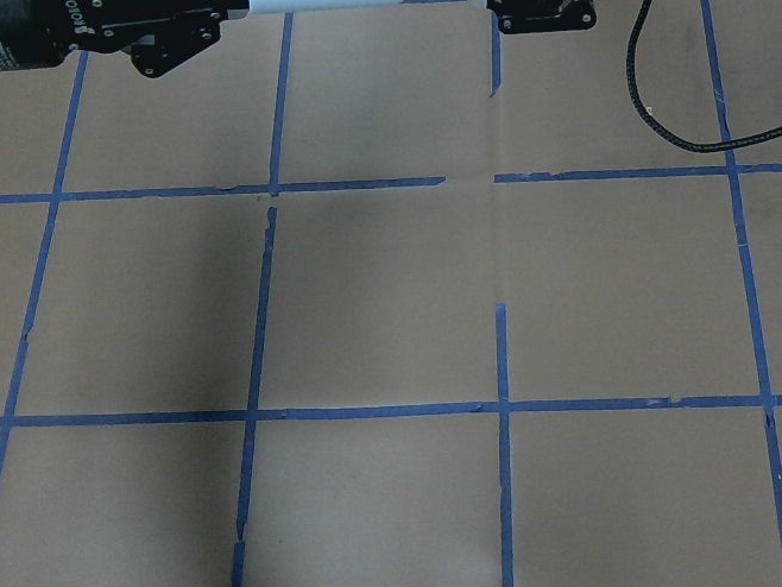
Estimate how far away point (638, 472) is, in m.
0.753
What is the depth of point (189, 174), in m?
0.907
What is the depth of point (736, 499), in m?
0.743
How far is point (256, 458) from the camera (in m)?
0.777
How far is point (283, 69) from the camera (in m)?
0.955
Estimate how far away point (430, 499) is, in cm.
75.2
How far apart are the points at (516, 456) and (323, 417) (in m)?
0.187
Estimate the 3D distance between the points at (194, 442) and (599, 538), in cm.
38.7
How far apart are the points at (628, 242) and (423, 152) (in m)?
0.239
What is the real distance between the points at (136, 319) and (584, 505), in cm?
47.5
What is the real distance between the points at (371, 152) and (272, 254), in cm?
15.1
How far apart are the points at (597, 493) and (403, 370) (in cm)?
21.3
